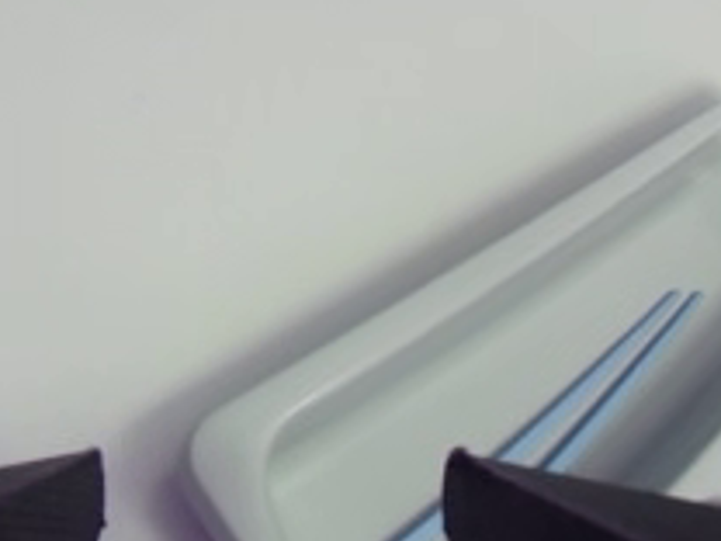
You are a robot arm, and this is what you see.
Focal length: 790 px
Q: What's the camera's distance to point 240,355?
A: 21.8 centimeters.
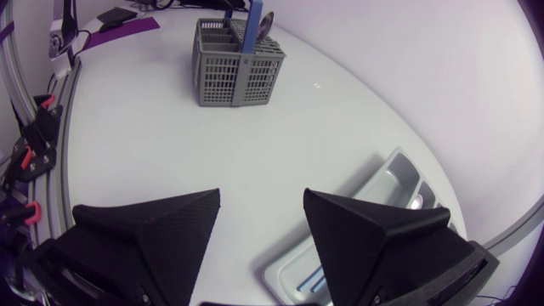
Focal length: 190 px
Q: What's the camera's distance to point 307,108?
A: 43.1 centimeters.
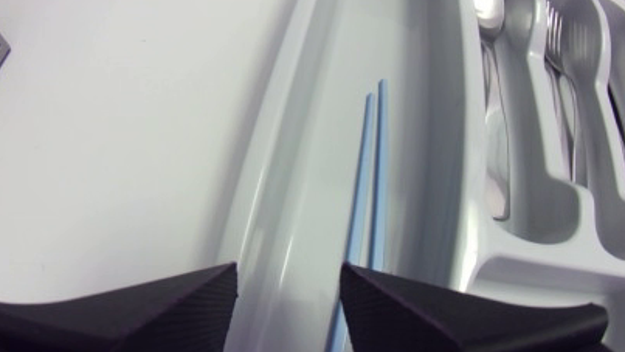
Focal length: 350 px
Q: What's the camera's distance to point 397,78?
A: 20.4 centimeters.
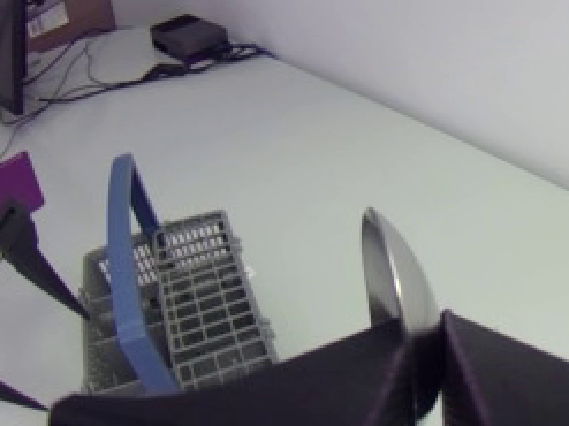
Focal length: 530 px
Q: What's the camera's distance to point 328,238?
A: 62.1 centimeters.
